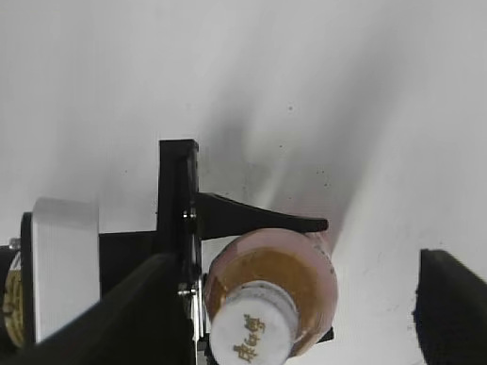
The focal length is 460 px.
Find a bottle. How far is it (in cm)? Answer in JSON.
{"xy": [270, 287], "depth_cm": 17.3}
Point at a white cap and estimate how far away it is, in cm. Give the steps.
Location: (254, 324)
Endpoints: (220, 308), (290, 353)
Span in pixels = √((290 - 220)² + (353 - 308)²) = 83 px
Real span ≈ 2.8 cm
Distance from the camera = focal length × real span / span in pixels = 460 × 2.8 / 83 = 15.5 cm
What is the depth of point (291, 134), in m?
0.374
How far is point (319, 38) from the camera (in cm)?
37.1
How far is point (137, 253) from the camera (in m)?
0.225
